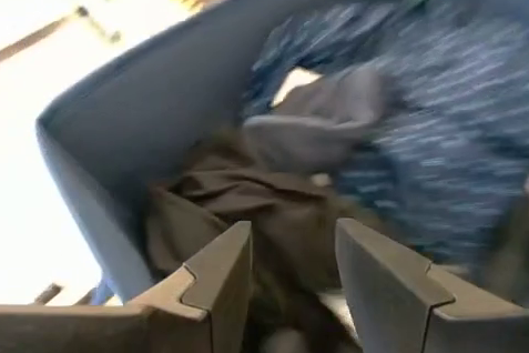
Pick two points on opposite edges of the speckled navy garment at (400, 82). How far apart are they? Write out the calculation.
True size ≈ 21.6 cm
Endpoints: (312, 13), (523, 179)
Size in the image = √((523 − 312)² + (179 − 13)²) = 268 px
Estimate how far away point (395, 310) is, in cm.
6.8
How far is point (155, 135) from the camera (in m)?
0.288
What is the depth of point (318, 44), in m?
0.313
